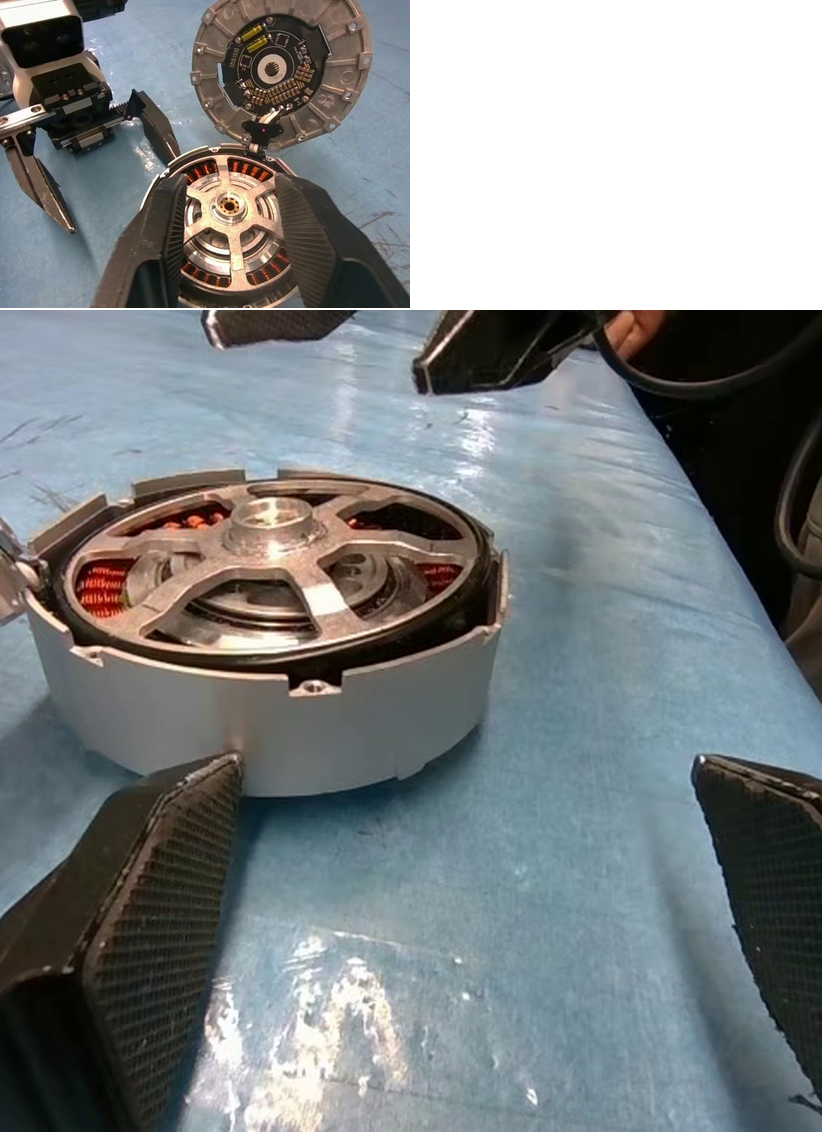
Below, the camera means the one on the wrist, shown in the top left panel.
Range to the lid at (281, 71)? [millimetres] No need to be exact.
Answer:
131 mm.
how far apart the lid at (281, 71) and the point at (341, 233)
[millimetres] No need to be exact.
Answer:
92 mm.
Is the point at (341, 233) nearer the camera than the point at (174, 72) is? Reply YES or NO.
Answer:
YES.
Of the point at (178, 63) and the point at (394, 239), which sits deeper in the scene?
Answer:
The point at (178, 63).
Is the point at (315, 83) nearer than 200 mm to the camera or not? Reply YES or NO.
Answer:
YES.
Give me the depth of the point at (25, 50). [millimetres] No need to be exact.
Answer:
151 mm.
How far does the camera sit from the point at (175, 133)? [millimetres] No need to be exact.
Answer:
213 mm.
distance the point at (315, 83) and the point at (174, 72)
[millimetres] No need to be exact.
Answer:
181 mm.
